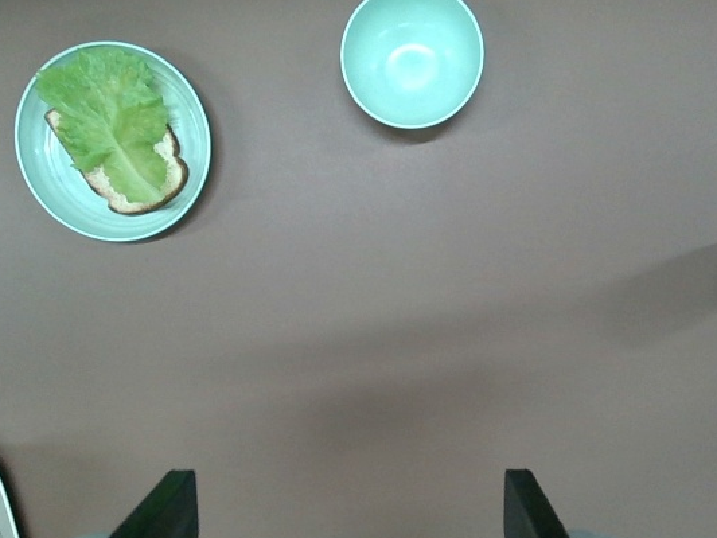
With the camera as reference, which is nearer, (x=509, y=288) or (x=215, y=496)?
(x=509, y=288)

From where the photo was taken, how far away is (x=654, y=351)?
1.841ft

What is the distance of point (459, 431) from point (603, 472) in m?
0.175

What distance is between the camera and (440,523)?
1.945 ft

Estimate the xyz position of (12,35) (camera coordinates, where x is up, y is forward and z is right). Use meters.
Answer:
(0.245, 0.570, -0.362)

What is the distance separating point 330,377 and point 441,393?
0.415ft

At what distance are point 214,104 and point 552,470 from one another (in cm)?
55.2

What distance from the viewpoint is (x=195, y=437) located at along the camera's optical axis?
1.965 ft

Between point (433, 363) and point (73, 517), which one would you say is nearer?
point (433, 363)

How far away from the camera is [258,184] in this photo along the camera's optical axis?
56.9 cm

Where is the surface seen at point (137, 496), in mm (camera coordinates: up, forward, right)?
(-266, 610, -257)

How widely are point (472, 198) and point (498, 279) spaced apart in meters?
0.092

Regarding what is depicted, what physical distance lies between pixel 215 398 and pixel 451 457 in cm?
27.6

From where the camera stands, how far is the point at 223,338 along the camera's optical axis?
1.924 ft

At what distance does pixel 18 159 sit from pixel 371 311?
40.2cm

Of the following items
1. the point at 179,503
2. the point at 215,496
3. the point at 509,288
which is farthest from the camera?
the point at 215,496

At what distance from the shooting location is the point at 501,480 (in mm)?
584

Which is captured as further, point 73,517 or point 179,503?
point 73,517

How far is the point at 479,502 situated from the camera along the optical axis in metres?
0.588

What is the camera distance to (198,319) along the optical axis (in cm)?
58.6

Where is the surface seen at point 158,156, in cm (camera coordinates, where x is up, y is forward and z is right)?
(11.6, 55.3, -20.7)

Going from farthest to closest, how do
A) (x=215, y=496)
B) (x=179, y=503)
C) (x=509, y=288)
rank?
(x=215, y=496) > (x=509, y=288) > (x=179, y=503)

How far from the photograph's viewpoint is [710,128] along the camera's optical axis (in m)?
0.536
